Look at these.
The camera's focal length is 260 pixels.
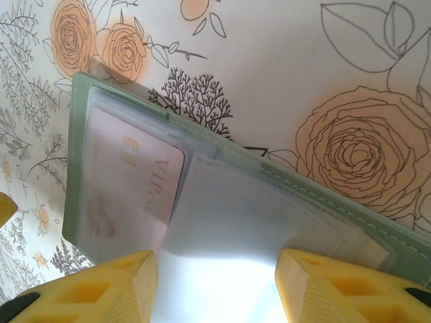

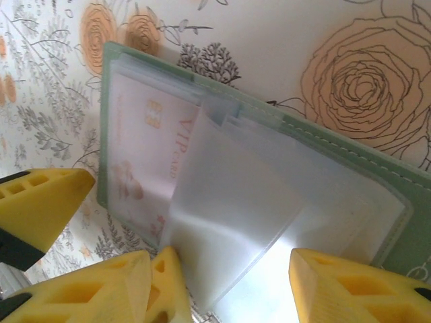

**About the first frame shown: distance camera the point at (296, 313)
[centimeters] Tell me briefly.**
The depth is 8.1 cm.

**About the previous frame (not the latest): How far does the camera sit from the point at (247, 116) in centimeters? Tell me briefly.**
9.3 cm, roughly.

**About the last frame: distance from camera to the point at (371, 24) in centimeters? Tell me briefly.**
It's roughly 7.3 cm from the lens.

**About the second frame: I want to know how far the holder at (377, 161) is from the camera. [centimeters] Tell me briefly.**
Somewhere near 7.7 cm.

